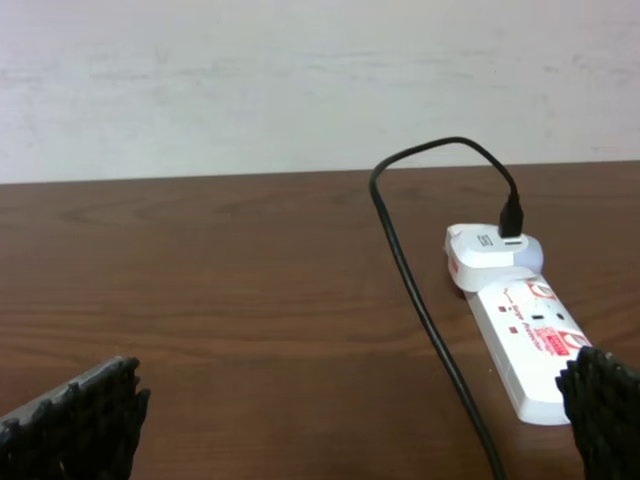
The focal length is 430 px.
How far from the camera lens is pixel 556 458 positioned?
0.243 metres

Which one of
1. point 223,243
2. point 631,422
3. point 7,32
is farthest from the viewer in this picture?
point 7,32

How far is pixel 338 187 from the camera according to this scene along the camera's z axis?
0.571m

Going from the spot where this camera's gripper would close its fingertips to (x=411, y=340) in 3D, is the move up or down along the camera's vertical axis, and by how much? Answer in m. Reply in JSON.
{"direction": "down", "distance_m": 0.043}

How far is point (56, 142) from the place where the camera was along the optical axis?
24.06 inches

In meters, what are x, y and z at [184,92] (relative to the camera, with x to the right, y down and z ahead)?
(-0.176, -0.192, 0.570)

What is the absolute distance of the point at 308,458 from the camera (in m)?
0.257

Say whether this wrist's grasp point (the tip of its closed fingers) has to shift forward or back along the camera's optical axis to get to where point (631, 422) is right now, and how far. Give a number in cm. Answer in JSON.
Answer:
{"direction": "back", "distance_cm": 3.0}

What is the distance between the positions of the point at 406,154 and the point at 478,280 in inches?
11.89

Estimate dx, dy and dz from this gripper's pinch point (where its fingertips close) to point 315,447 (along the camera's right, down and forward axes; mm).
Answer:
(-7, 91, 168)

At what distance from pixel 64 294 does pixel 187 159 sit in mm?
269

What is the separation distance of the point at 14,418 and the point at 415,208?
46.9 cm

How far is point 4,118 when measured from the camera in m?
0.595

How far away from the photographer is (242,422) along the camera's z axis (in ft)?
0.924

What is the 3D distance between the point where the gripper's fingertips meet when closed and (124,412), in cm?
4.7

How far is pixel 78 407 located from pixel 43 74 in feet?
2.045

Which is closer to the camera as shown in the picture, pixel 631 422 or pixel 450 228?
pixel 631 422

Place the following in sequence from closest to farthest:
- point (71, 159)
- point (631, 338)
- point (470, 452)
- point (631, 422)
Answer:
point (631, 422)
point (470, 452)
point (631, 338)
point (71, 159)

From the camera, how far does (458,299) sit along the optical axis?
367mm

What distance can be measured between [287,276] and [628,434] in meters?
0.354

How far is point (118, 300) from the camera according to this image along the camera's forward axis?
39.9 centimetres

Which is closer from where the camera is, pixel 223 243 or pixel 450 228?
pixel 450 228

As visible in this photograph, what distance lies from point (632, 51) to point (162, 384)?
0.648 meters

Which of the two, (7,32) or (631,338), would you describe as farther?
(7,32)

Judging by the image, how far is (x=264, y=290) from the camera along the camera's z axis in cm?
39.7

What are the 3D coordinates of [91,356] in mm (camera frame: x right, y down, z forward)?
(-176, 90, 341)

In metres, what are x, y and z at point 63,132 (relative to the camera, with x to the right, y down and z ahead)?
(-0.350, -0.147, 0.604)
